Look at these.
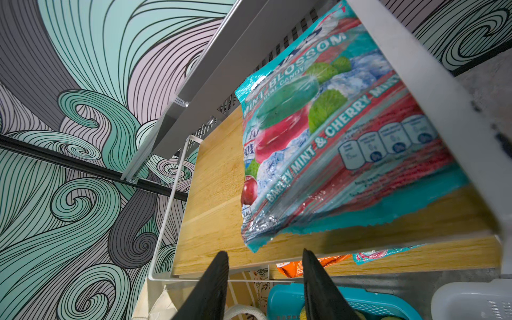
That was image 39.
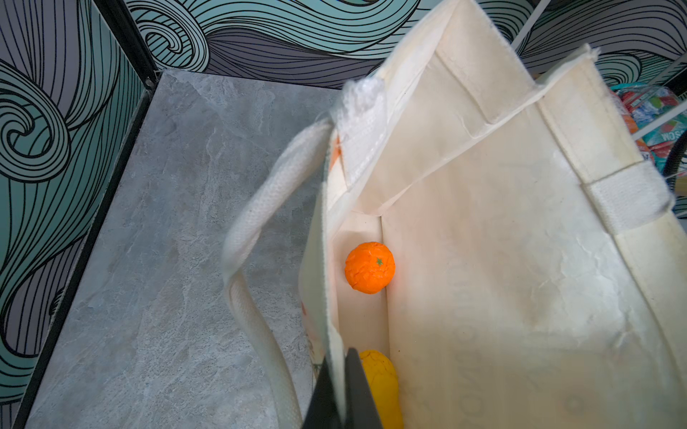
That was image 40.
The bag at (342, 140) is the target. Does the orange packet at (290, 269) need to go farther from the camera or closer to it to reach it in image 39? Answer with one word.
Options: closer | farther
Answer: closer
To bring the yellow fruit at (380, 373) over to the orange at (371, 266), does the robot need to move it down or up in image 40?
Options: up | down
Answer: up
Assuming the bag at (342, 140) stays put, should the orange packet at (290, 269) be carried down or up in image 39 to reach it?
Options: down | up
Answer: up
